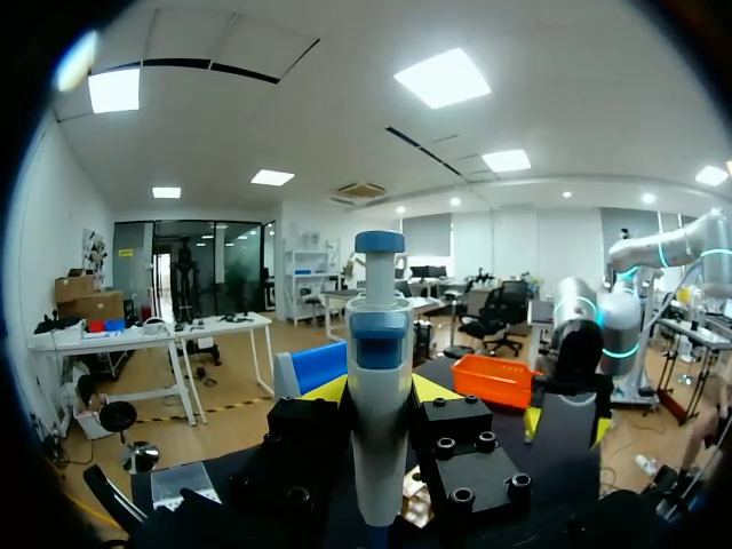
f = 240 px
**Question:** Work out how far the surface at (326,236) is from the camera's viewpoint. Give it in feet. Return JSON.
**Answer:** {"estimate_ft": 17.9}

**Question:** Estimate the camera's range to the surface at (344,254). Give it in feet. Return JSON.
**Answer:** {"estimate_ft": 19.0}

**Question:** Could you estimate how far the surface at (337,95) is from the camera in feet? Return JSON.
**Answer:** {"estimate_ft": 5.3}

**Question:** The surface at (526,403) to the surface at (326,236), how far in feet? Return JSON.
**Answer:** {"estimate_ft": 17.6}

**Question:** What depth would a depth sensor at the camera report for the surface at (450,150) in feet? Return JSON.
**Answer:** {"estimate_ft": 8.7}

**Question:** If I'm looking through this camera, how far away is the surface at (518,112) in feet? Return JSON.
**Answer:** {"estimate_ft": 5.1}

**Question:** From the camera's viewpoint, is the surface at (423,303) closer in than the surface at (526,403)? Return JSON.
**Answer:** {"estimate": false}

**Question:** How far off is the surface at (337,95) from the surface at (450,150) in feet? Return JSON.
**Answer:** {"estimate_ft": 5.3}

